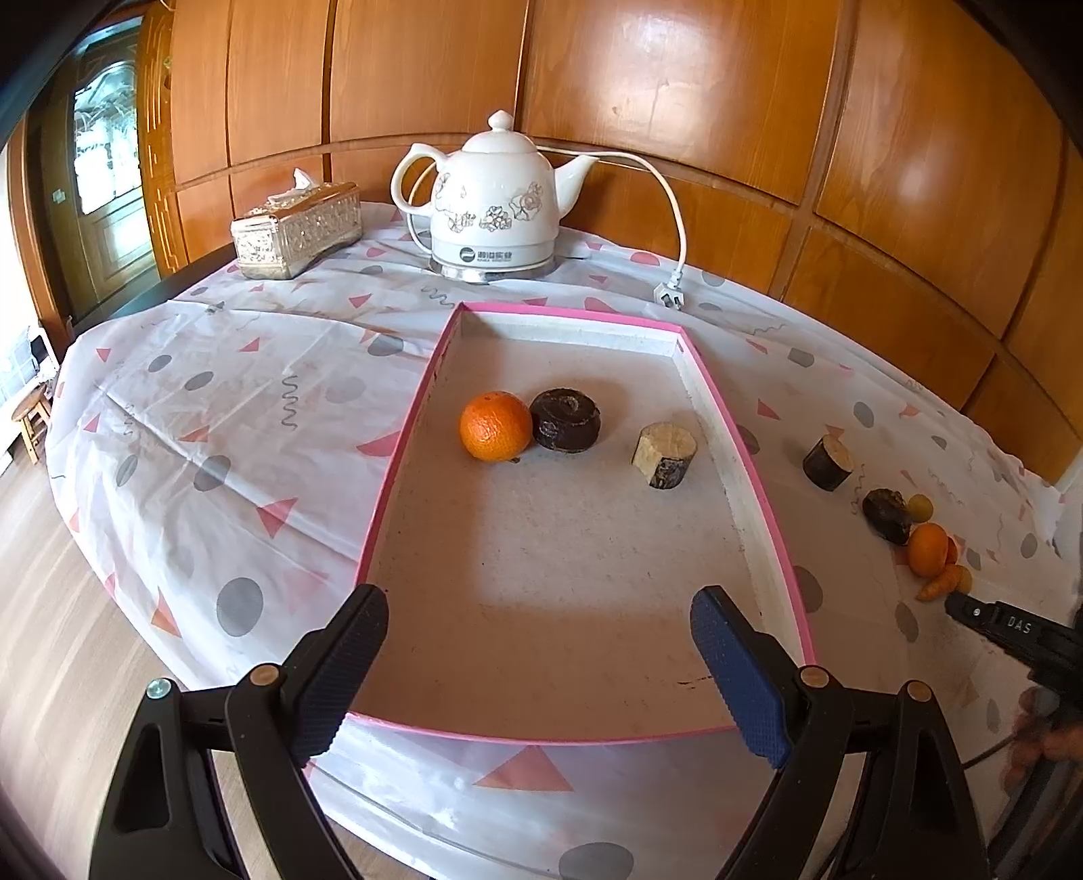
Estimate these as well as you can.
Is the orange at <494, 423> less than 90 mm wide? Answer yes or no. Yes.
Given that the tray at <539, 585> won't move, must the silver tissue box at <295, 227> go left or right to reach it? right
If the robot picked up the silver tissue box at <295, 227>, would it need to carry it left or right to reach the orange at <494, 423>? right
The tray at <539, 585> stays put while the kettle is moved to it. Is that move closer to the camera or farther from the camera? closer
Which way, up or down in the image, would the silver tissue box at <295, 227> have to slide to end up at the orange at <494, 423>? down
Relative to the orange at <494, 423>, is the silver tissue box at <295, 227> farther from or closer to the camera? farther
Which side of the image would the silver tissue box at <295, 227> move toward on its way to the kettle, the left or the right? right
To reach the tray at <539, 585> in this image, which way should the orange at <494, 423> go vertically? down
